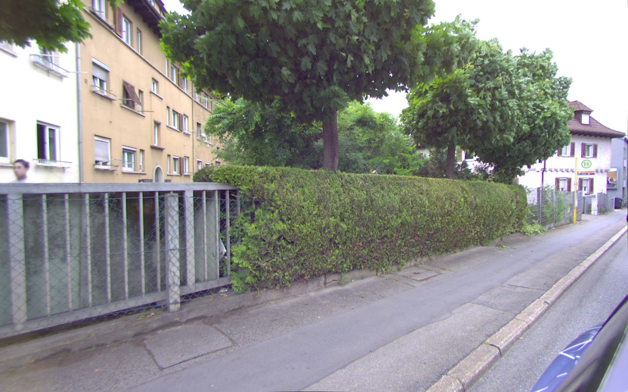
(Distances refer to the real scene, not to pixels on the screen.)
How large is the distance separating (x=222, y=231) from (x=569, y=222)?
18494 millimetres

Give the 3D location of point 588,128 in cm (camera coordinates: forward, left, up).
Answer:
(2612, -2242, 496)

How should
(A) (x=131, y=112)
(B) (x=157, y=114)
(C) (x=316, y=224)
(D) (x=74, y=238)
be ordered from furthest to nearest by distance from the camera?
(B) (x=157, y=114) > (A) (x=131, y=112) > (C) (x=316, y=224) > (D) (x=74, y=238)

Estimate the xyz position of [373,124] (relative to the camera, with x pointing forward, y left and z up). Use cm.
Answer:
(1260, -247, 253)

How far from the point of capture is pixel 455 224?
22.5 ft

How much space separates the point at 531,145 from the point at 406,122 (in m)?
4.34

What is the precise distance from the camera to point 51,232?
2648mm

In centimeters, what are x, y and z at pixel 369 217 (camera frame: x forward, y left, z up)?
(489, -90, -36)

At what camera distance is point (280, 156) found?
41.0 ft

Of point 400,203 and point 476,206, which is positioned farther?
point 476,206

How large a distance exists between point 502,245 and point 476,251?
1438mm

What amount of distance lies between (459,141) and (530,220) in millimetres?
6472

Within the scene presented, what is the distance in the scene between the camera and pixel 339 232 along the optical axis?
4.49 meters

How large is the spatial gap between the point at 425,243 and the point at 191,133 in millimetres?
22291

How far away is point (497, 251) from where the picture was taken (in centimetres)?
756

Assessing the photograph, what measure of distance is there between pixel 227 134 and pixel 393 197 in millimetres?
8537

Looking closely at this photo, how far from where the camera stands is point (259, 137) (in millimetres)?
12882

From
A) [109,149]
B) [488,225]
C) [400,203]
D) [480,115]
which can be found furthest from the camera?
[109,149]

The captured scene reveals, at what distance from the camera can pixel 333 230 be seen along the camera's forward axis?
4.36 metres

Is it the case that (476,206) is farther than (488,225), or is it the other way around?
(488,225)

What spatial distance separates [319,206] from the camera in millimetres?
4221

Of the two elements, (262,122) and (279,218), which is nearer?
(279,218)

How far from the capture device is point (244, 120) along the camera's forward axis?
39.4ft
